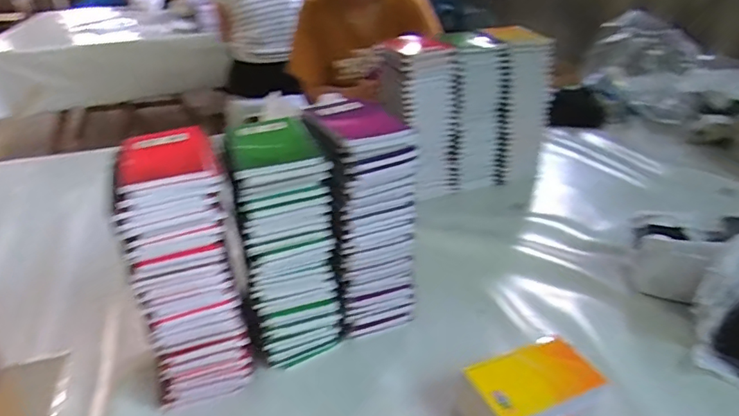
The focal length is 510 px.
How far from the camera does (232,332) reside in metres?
0.573

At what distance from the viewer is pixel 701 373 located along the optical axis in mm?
611

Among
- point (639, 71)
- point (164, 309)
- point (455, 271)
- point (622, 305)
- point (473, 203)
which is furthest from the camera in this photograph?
point (639, 71)

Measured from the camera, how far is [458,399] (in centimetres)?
58.4

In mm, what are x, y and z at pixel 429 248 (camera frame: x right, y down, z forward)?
(98, 65, 834)

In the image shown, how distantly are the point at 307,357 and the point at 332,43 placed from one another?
1.143 meters

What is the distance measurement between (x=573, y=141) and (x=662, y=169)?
21.1 cm

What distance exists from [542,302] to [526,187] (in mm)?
357

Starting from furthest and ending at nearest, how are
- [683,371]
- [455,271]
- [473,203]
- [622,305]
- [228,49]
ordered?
[228,49] → [473,203] → [455,271] → [622,305] → [683,371]

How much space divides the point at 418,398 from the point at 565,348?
180 millimetres

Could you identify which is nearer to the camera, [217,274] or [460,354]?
[217,274]

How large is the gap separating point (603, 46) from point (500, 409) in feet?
3.209

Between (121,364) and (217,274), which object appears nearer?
(217,274)

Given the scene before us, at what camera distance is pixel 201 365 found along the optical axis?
0.575m

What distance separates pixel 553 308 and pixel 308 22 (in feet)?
3.817

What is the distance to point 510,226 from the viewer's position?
3.096ft

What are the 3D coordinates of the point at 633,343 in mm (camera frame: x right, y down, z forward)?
(344, 176, 669)

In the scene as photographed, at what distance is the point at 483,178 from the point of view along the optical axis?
40.58 inches

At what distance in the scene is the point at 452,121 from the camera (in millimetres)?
957

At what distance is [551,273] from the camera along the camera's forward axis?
0.785 m

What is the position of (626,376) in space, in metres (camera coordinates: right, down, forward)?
(0.322, 0.211, 0.643)

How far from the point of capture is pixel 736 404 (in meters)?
0.573
